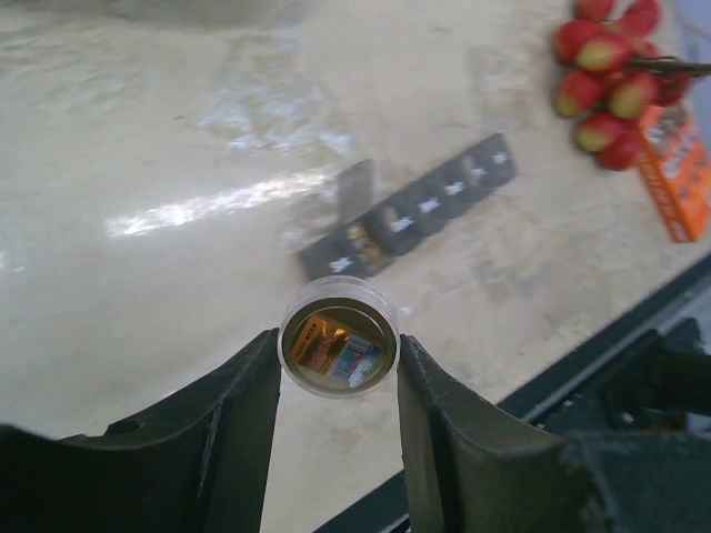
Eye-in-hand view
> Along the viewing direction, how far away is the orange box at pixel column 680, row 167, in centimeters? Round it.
Its depth is about 49 cm.
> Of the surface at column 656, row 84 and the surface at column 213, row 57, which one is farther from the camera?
It would be the surface at column 656, row 84.
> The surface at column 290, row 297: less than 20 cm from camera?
no
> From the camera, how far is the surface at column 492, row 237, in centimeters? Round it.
I'd estimate 37 cm.
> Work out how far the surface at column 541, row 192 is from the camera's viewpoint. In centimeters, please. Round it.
Roughly 41 cm.
